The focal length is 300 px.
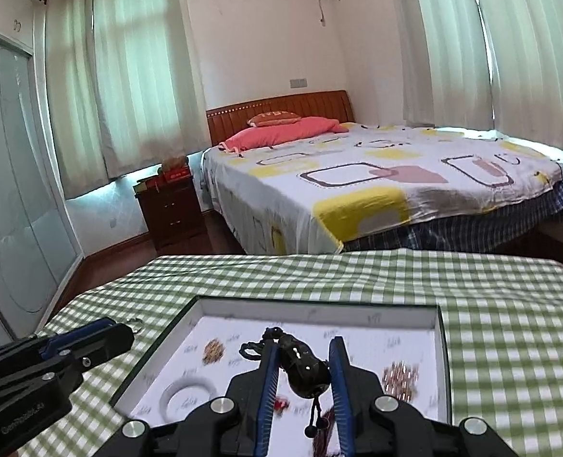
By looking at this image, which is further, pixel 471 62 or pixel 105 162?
pixel 105 162

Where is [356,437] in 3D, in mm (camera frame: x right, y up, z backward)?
(18, -50, -56)

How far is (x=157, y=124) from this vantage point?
7.220ft

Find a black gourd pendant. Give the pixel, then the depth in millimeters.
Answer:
[305,370], 110 millimeters

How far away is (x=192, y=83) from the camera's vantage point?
7.010 feet

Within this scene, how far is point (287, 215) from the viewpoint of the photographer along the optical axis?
0.677 meters

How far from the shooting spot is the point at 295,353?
0.118 meters

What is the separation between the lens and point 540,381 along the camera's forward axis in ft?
0.595

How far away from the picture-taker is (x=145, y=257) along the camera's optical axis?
2.111 meters

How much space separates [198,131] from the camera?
89.87 inches

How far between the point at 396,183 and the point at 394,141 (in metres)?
0.850

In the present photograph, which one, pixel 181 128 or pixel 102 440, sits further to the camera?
pixel 181 128

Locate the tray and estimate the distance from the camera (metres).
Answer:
(439,355), 0.245 metres

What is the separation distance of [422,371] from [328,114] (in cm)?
278.1

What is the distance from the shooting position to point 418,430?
52 mm

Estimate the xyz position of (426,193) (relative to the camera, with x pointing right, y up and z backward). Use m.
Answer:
(0.332, 0.090, -0.623)

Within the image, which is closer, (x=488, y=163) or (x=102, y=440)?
(x=102, y=440)

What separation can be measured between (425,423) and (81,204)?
9.150 feet

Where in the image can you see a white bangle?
(189, 391)

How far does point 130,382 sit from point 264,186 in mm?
634
